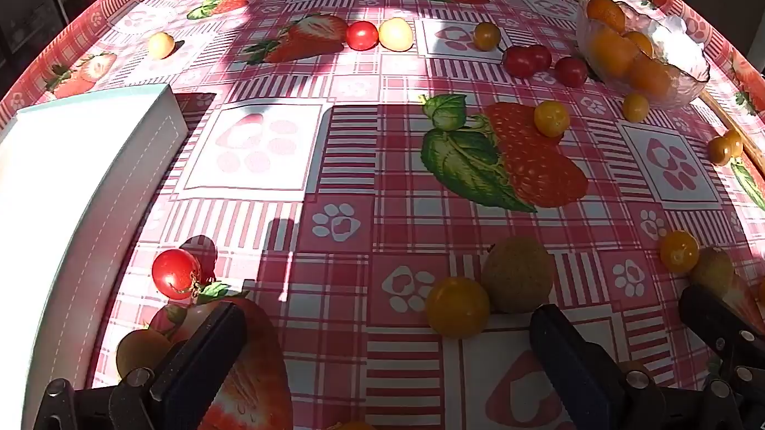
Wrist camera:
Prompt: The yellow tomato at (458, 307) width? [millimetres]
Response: 20 millimetres

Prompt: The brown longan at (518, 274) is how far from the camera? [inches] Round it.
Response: 4 inches

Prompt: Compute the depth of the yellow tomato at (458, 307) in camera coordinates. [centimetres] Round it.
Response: 10 centimetres

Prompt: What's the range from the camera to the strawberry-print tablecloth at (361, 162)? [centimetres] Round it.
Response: 15 centimetres

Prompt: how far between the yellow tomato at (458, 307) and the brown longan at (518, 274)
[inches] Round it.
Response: 1 inch

